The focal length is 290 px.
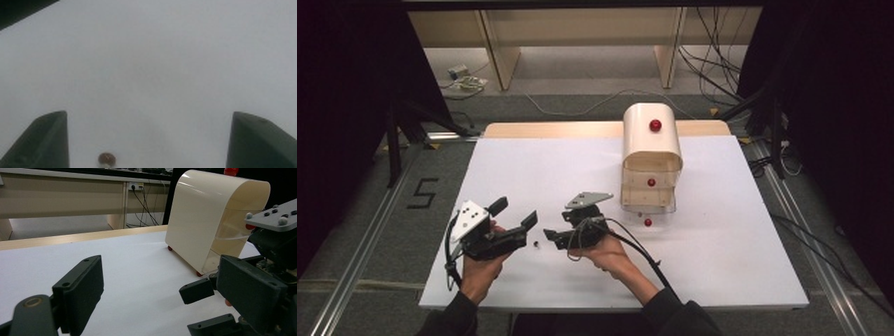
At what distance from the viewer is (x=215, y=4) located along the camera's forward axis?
294 mm

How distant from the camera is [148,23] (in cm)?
29.0

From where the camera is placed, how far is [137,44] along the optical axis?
0.269 m

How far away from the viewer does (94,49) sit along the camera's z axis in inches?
10.79

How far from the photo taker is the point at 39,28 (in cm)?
31.1

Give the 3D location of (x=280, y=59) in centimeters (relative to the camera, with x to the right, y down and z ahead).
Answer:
(9.9, -1.8, 23.2)

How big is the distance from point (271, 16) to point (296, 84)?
0.264 ft

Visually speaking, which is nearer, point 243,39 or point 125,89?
point 125,89

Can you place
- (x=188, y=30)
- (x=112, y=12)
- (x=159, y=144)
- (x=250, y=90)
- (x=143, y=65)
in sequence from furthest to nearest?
(x=112, y=12) → (x=188, y=30) → (x=143, y=65) → (x=250, y=90) → (x=159, y=144)

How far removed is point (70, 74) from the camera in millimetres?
254

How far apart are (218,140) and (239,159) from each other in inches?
3.79

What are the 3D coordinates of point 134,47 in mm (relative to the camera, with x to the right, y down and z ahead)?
(-13, -32, 267)

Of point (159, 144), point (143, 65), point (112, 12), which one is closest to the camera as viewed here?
point (159, 144)

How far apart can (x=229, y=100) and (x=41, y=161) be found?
0.166 meters

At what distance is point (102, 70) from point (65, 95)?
3.9 centimetres

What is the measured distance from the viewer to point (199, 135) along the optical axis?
7.67 inches

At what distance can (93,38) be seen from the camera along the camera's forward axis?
0.285 metres

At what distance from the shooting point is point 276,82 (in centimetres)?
21.8

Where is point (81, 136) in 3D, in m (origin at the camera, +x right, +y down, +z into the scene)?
(-0.049, 0.038, 0.206)

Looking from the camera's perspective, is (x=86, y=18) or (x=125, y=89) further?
(x=86, y=18)

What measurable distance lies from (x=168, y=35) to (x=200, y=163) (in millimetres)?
131

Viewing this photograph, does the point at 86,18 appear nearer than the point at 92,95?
No

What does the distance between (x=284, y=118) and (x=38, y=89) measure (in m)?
0.190
